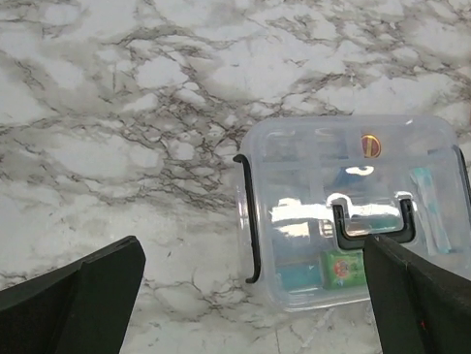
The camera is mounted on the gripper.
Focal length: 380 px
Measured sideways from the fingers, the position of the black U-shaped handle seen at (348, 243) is 7.5cm to the right.
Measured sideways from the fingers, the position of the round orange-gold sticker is 10.3cm to the right.
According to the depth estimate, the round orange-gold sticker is 35.6cm from the camera.
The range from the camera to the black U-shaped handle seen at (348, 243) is 32.7cm.
